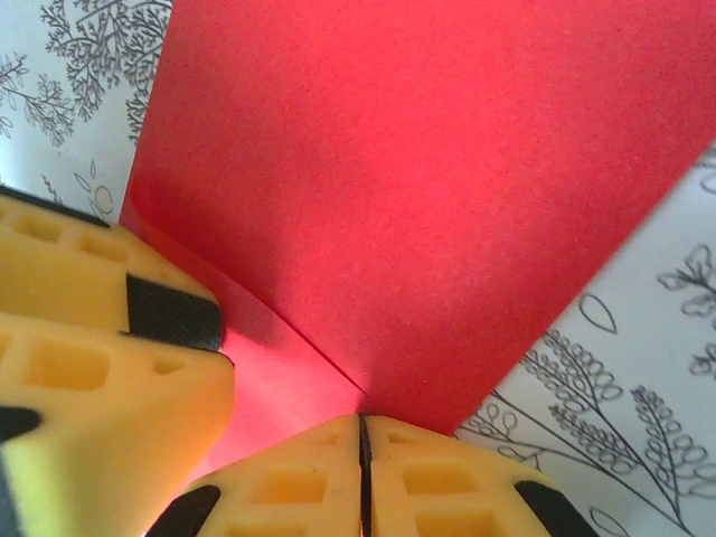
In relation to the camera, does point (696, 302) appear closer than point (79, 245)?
Yes

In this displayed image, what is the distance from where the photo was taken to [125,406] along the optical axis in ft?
0.201

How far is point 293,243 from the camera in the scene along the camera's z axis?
9.0cm

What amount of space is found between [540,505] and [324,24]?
3.21 inches

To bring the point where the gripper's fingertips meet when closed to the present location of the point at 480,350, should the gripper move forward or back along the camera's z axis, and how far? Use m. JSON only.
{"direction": "back", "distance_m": 0.017}

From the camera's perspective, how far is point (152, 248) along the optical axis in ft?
0.359

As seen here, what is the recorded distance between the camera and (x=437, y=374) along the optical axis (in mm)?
81

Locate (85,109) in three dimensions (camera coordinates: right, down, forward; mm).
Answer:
(-71, -41, 111)

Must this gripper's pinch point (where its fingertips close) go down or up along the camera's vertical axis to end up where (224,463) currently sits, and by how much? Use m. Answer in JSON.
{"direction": "down", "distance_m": 0.018}

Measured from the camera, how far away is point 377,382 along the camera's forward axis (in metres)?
0.088

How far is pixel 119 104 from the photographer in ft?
0.344

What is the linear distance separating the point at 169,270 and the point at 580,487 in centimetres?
9.5

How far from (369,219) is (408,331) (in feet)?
0.072

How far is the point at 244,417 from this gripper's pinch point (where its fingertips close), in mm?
35

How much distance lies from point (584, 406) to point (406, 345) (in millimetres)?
31

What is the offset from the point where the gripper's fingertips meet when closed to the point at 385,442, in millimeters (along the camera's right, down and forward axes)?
(3, -5, -17)

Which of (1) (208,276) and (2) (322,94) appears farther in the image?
(1) (208,276)

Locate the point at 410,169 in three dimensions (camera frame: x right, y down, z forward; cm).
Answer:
(0.8, -1.7, 7.4)

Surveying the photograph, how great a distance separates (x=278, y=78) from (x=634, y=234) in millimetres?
66

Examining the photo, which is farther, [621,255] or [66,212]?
[66,212]

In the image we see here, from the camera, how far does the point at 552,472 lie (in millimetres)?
75

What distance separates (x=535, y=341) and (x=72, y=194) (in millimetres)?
126

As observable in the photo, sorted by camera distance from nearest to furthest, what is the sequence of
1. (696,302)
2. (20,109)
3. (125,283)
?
(696,302) → (125,283) → (20,109)

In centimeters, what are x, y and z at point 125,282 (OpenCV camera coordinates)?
(-5.0, 0.3, 9.2)

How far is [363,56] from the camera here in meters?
0.074

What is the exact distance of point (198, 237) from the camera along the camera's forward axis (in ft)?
0.335

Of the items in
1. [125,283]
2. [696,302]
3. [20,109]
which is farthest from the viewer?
[20,109]
